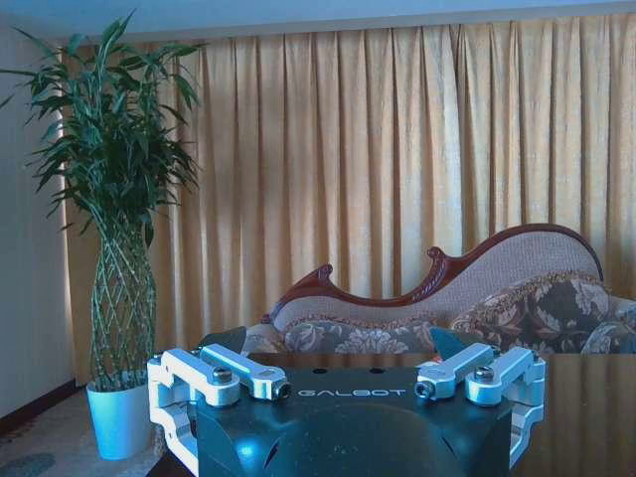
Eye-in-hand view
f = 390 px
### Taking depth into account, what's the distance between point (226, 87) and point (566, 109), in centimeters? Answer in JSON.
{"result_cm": 217.9}

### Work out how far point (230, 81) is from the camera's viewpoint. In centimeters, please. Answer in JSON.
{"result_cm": 256.2}

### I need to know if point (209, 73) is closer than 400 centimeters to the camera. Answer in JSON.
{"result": true}

